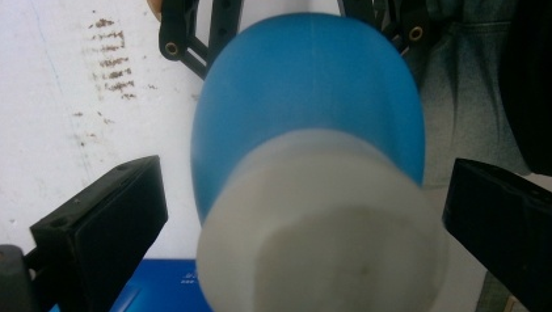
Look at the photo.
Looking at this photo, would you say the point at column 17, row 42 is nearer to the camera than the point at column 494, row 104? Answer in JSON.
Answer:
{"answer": true}
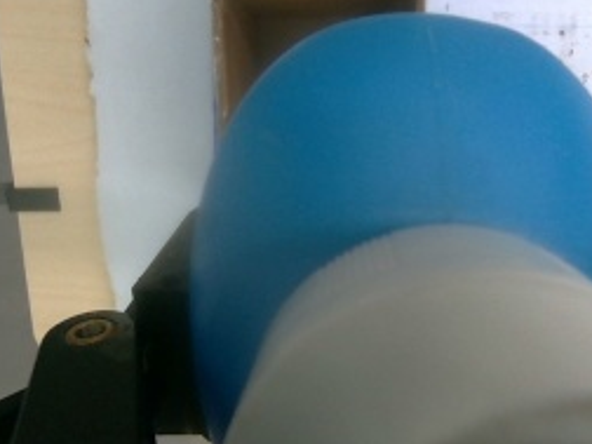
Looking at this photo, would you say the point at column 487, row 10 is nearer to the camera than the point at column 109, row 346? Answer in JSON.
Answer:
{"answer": false}
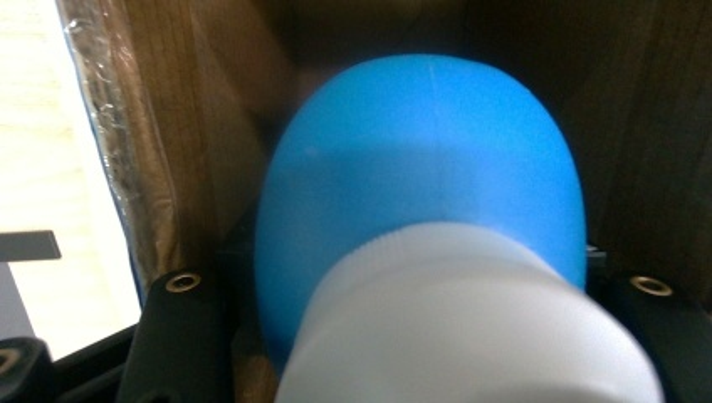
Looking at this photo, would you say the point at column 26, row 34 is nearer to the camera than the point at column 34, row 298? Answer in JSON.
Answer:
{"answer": true}
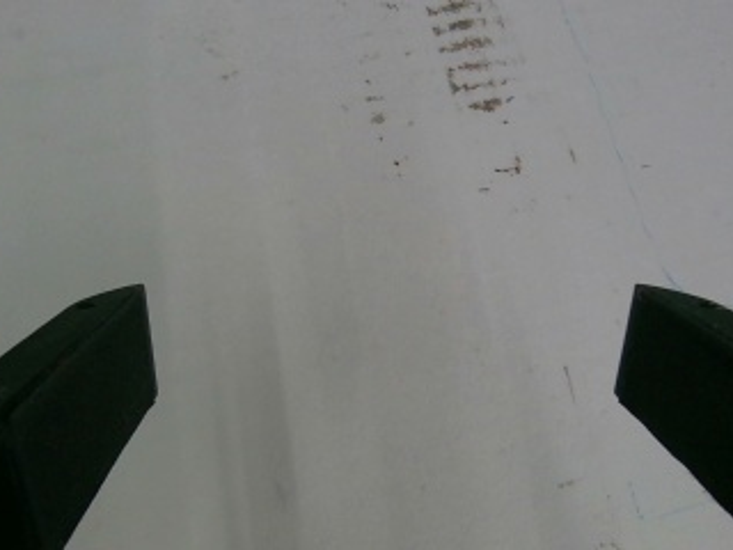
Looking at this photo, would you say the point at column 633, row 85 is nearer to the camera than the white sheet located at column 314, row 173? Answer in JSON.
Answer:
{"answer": false}
